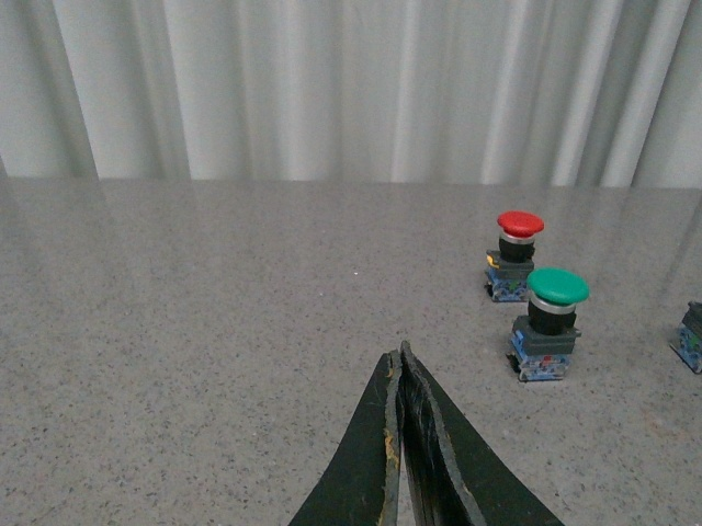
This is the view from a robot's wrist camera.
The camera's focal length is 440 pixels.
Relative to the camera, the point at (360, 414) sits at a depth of 7.6 centimetres.
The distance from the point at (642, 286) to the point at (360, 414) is 45.1 centimetres.
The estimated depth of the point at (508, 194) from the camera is 66.6 centimetres.
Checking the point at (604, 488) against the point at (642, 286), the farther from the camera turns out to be the point at (642, 286).
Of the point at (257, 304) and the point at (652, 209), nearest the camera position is the point at (257, 304).
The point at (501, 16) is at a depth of 59.0 centimetres.
